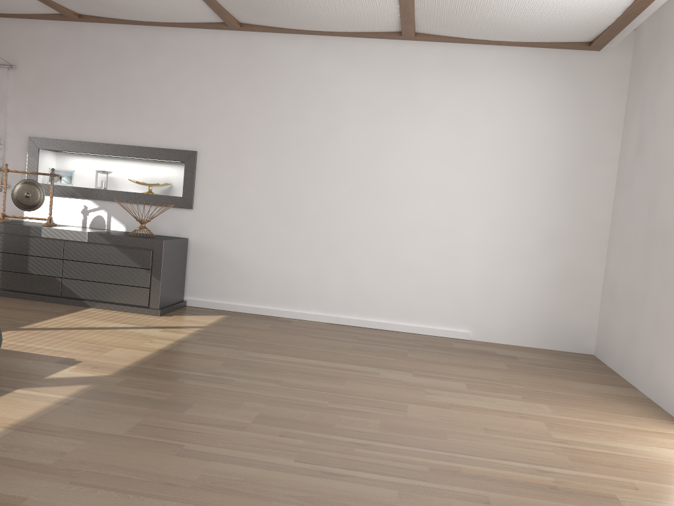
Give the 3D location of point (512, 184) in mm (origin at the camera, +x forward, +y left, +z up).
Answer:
(4774, -1435, 557)

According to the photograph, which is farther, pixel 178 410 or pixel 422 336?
pixel 422 336

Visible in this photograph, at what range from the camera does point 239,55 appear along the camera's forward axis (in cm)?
502

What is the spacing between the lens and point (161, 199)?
5.17 metres

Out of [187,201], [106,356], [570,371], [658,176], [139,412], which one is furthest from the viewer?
[187,201]

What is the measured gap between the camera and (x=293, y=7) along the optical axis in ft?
13.1

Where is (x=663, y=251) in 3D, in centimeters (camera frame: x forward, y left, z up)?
(365, -204, 1)

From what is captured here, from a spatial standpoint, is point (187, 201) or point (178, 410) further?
point (187, 201)

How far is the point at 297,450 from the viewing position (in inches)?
92.1

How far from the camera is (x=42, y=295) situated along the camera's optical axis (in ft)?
15.7

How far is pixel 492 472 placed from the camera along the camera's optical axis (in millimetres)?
2308

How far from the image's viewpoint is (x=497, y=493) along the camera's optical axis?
2.13 m

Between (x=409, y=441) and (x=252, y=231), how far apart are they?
293 cm

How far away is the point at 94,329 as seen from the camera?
4030 mm

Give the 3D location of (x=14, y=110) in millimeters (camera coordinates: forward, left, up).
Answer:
(5335, 2951, 1302)

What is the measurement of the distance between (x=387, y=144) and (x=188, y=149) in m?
1.74

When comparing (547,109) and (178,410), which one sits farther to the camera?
(547,109)

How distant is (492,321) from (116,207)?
136 inches

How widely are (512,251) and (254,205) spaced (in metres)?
2.22

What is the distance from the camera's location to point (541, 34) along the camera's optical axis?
4134 mm

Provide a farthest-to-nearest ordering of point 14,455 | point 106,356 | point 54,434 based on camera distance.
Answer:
point 106,356
point 54,434
point 14,455

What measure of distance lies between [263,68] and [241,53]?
237 millimetres

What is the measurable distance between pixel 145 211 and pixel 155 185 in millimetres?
253
